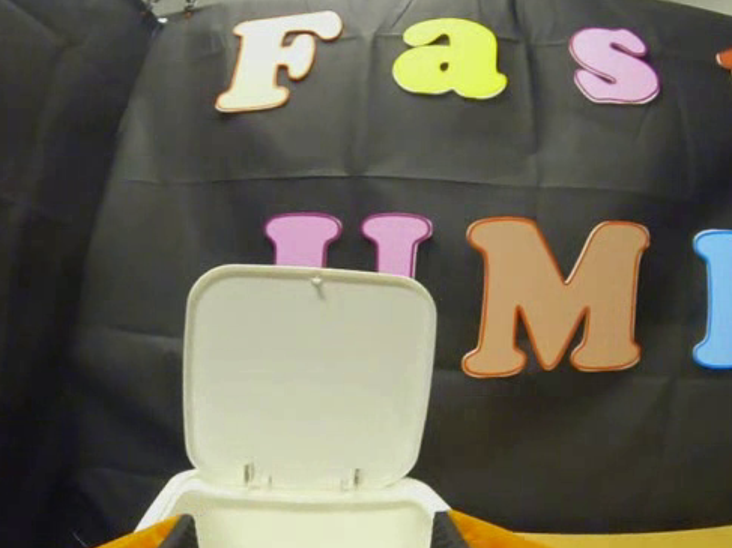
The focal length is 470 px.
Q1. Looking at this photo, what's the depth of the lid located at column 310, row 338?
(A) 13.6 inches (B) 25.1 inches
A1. A

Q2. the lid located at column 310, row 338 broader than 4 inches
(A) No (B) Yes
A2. B

